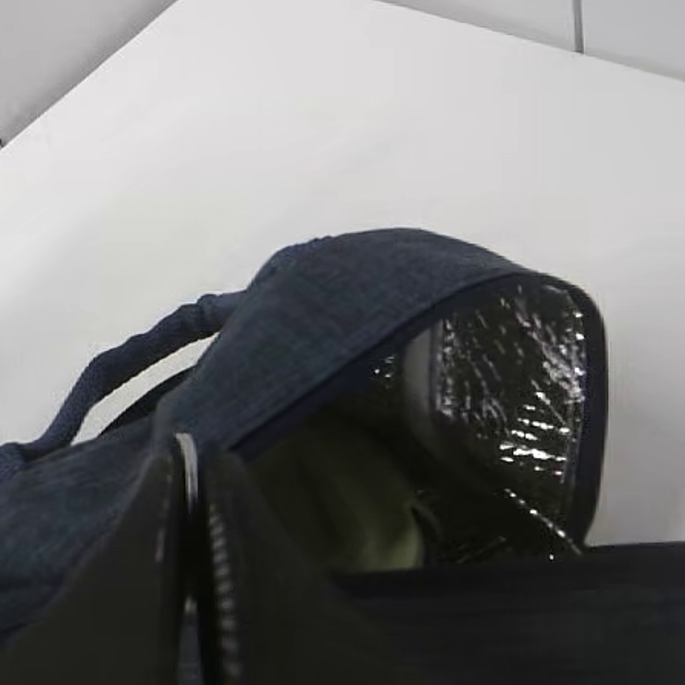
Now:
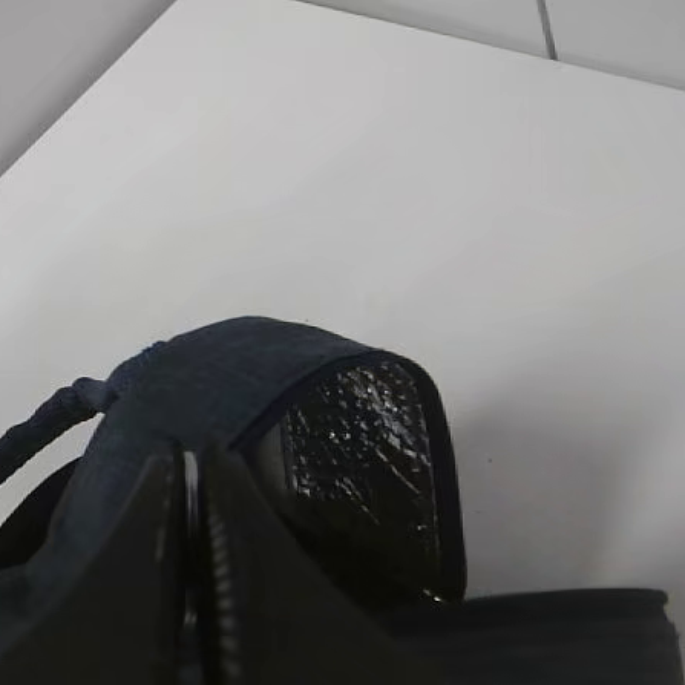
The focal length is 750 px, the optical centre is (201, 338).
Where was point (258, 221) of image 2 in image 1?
[288, 189]
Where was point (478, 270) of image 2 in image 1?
[509, 238]
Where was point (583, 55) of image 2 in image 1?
[610, 51]
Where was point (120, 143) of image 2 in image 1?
[143, 112]
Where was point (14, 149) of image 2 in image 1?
[31, 113]
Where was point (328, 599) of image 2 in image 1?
on the gripper
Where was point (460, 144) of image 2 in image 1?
[490, 126]
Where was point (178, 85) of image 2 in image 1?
[204, 61]
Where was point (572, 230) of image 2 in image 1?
[599, 205]
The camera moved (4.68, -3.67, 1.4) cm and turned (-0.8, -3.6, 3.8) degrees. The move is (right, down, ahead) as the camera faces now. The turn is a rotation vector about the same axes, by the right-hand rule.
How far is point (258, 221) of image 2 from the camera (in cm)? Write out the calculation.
Same point in image 1: (288, 189)
Lens distortion: small
Without the rotation = (288, 189) rotated by (0.8, 3.6, -3.8) degrees = (326, 170)
Disparity in x = 326 - 258 = 68 px
Pixels from centre = 326 - 201 = 125 px
Depth = (focal length · move right - pixels from centre · move ahead) / disparity = (750 · 4.68 - 125 · 1.4) / 68 = (3510 - 175) / 68 = 3335 / 68 = 49.0 cm
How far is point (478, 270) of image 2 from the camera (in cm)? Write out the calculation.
Same point in image 1: (509, 238)
Lens distortion: small
Without the rotation = (509, 238) rotated by (0.8, 3.6, -3.8) degrees = (558, 202)
Disparity in x = 558 - 478 = 80 px
Pixels from centre = 558 - 201 = 357 px
Depth = (focal length · move right - pixels from centre · move ahead) / disparity = (750 · 4.68 - 357 · 1.4) / 80 = (3510 - 499.8) / 80 = 3010.2 / 80 = 37.6 cm
